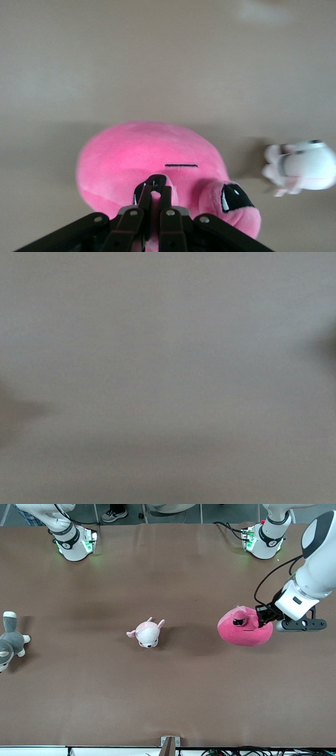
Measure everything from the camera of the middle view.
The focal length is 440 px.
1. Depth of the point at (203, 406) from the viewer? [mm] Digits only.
625
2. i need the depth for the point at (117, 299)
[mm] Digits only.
642
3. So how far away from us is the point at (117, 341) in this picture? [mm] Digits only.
644
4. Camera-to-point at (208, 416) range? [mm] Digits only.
623
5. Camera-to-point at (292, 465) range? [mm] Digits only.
604
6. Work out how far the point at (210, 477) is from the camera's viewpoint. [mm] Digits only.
626
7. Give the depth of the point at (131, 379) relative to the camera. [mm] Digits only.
642
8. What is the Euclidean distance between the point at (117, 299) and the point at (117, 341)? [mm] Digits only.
60
